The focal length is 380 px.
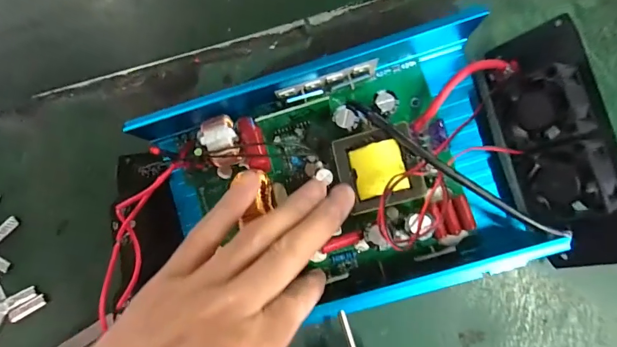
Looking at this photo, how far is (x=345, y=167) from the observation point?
21.9 centimetres

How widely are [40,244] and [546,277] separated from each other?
1.161ft

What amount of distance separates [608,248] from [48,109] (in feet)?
1.228

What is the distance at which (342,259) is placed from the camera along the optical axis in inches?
9.37

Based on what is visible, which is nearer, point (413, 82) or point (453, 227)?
point (453, 227)

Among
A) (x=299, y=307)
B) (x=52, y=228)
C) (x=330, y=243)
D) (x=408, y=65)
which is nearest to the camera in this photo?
(x=299, y=307)

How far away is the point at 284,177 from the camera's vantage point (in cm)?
25.0

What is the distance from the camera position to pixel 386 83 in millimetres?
250

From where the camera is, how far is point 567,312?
0.246 metres

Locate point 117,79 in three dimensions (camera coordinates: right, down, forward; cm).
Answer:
(-14.5, -7.1, 28.4)

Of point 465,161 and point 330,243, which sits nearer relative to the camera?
point 330,243

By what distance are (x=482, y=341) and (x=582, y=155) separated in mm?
130

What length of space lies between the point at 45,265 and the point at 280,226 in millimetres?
204

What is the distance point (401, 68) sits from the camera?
248 mm

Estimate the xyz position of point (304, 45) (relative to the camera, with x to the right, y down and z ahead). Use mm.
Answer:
(-3, -90, 270)

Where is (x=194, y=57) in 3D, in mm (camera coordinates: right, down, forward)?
(-85, -86, 282)

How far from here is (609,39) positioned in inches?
10.04

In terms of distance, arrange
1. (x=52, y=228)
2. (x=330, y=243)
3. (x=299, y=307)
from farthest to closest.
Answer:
1. (x=52, y=228)
2. (x=330, y=243)
3. (x=299, y=307)

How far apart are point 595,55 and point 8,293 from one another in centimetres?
44.1

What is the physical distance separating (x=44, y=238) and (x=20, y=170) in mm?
56

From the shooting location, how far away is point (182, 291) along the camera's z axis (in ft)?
0.538

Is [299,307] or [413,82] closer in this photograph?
[299,307]

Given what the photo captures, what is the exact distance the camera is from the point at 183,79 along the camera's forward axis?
27.8 centimetres
